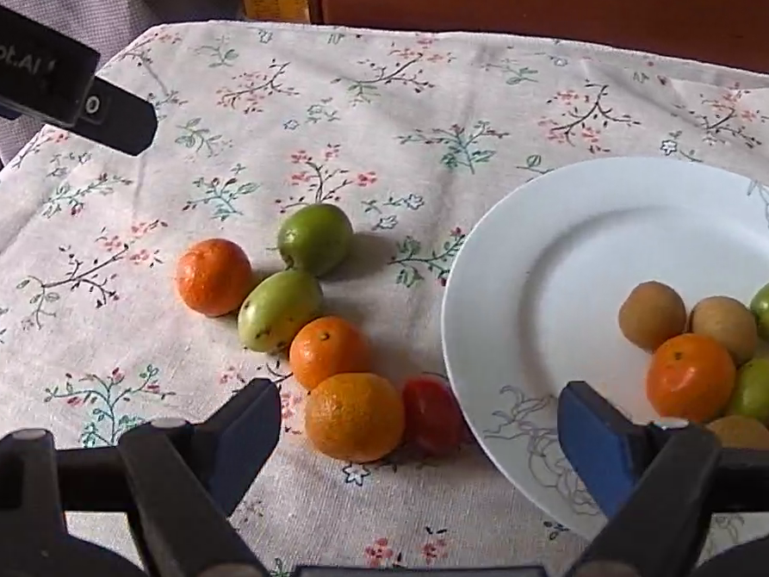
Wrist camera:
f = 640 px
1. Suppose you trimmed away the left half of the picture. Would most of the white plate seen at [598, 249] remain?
yes
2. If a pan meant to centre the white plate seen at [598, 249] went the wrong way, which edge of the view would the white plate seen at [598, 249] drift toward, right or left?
right
